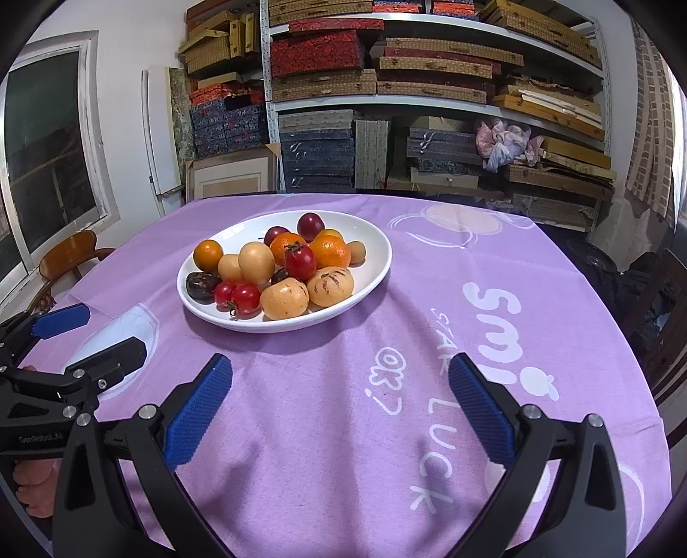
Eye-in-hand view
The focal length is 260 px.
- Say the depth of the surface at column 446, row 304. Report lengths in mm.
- 266 mm
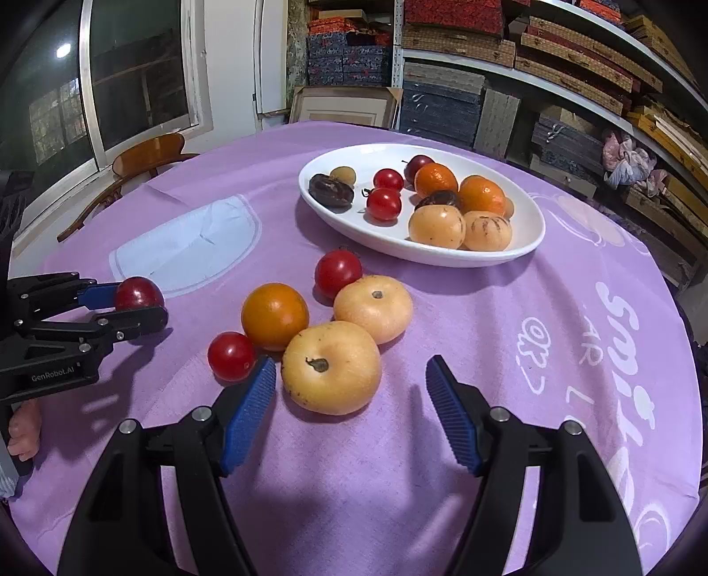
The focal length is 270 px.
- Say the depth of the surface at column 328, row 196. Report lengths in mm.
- 227 mm
